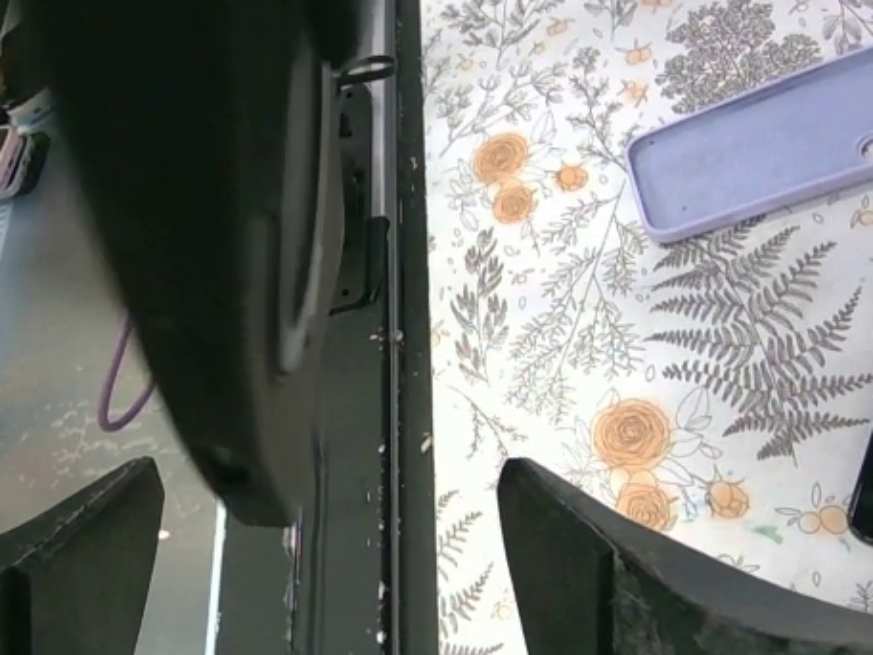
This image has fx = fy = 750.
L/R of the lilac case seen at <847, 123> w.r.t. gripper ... Right
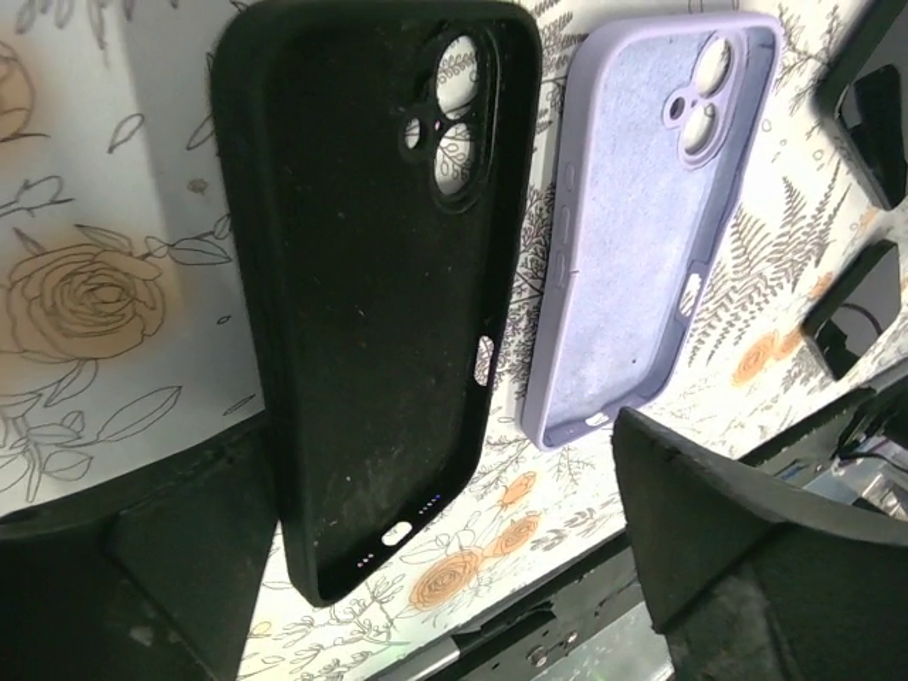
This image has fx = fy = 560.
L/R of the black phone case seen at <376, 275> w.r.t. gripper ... Left
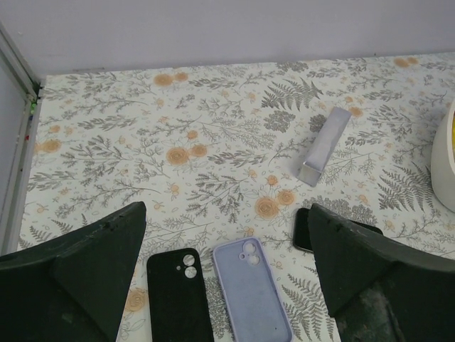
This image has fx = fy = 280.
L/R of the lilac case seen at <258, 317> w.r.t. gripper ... Right
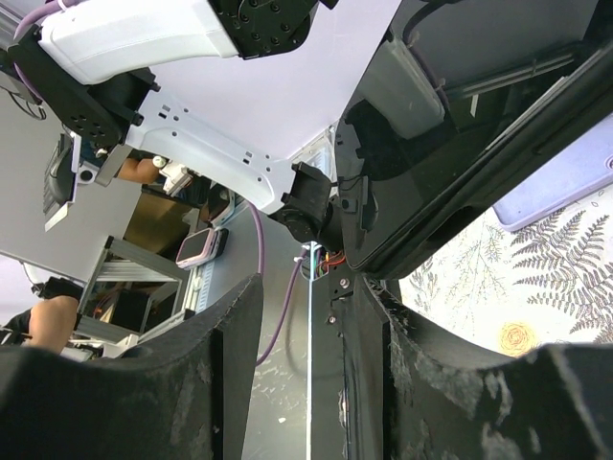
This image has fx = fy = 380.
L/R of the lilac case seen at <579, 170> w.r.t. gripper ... Right
